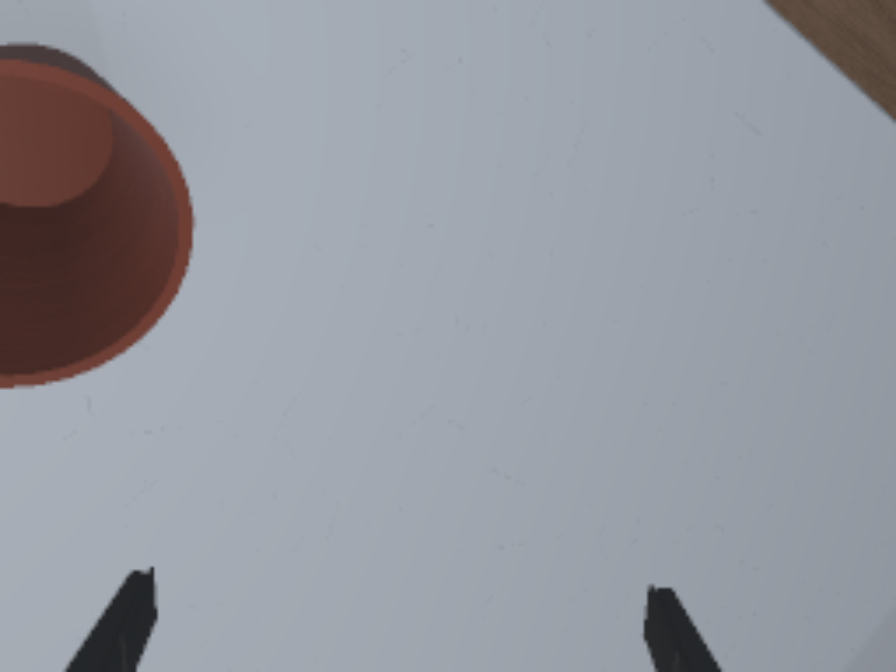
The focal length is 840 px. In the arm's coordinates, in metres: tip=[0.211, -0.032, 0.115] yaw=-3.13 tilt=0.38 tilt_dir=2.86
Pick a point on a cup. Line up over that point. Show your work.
Cup: at (1, 218)
Going straight down, the gripper lands at: (251, 272)
Error right in the picture ~ -0.070 m
Error up in the picture ~ 0.032 m
Picture right, in the arm's axes = (cos(yaw), sin(yaw)) = (cos(-3.13), sin(-3.13)) = (-1.000, -0.012)
Picture up, in the arm's axes = (-sin(yaw), cos(yaw)) = (0.012, -1.000)
Move = error right * picture right + error up * picture up = -0.070 * (-1.000, -0.012) + 0.032 * (0.012, -1.000) = (0.070, -0.031) m
New position = tip + move = (0.211, -0.032) + (0.070, -0.031) = (0.281, -0.063) m
Length of the move = sqrt(0.070**2 + (-0.031)**2) = 0.077 m
Lined up to begin with (within 0.02 m)? 0.077 >= 0.02, so no
